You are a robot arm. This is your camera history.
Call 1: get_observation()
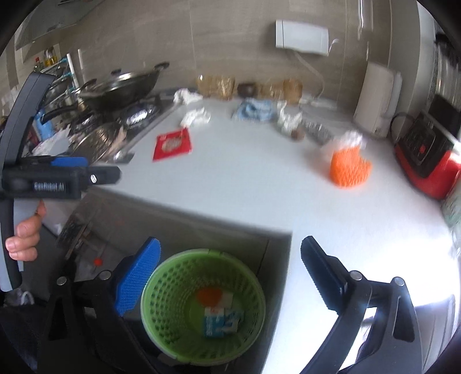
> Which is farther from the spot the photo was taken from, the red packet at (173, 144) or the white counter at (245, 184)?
The red packet.
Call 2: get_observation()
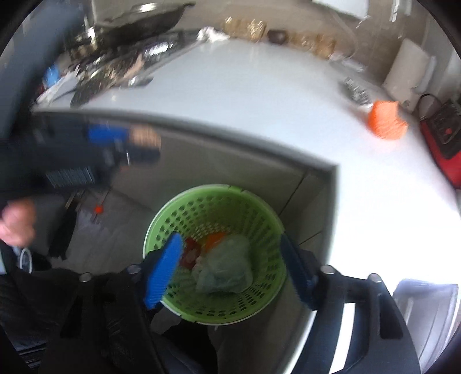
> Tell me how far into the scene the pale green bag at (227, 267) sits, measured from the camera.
Around 18.1 inches.
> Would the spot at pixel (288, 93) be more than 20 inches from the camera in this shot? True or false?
False.
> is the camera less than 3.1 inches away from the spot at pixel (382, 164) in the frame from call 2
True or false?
False.
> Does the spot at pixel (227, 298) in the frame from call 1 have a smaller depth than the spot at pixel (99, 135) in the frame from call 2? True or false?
False.
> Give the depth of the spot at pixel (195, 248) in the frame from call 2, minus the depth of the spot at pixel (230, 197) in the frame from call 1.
8.7 inches.
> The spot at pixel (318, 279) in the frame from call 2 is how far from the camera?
Around 2.7 inches.
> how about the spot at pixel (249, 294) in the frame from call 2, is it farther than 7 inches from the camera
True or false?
True.
